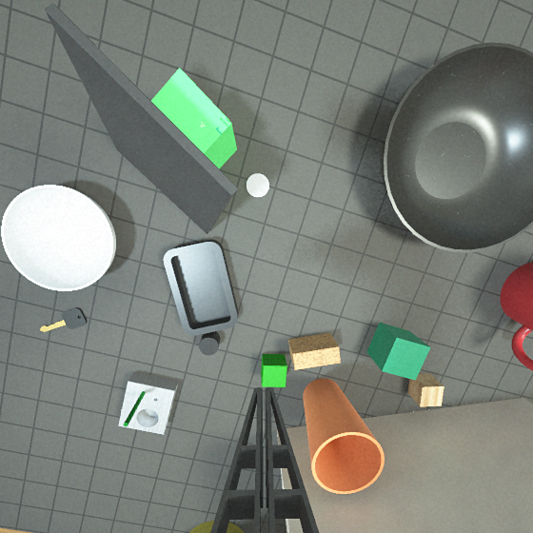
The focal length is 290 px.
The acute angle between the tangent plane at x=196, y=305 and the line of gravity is 90 deg.
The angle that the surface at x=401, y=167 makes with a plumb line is 59 deg.
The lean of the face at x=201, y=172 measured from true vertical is 19 deg.
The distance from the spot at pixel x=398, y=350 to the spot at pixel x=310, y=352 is 0.097 meters.
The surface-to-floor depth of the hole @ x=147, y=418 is 0.016 meters.
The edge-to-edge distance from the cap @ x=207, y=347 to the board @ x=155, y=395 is 0.058 meters.
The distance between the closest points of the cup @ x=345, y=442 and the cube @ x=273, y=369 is 0.033 meters.
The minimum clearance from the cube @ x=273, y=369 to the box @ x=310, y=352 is 0.007 meters.
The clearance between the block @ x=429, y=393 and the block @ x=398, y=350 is 0.028 meters.
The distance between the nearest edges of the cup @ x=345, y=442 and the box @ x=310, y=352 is 0.037 meters.
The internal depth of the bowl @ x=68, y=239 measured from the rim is 0.032 meters.
